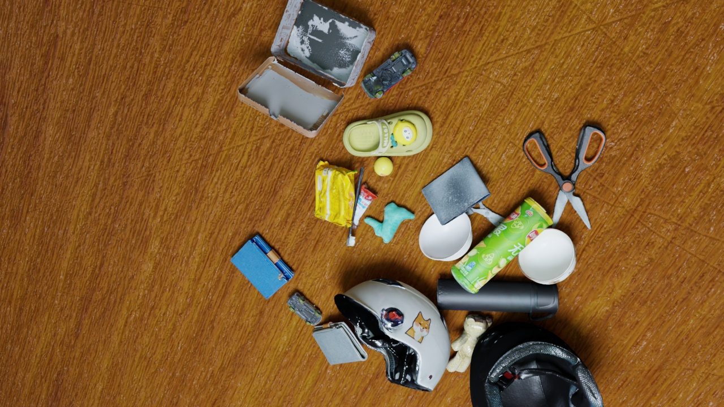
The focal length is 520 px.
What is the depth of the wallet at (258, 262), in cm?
122.2
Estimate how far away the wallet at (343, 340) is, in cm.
120.2
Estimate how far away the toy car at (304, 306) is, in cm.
122.4
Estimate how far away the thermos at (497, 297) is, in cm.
109.6
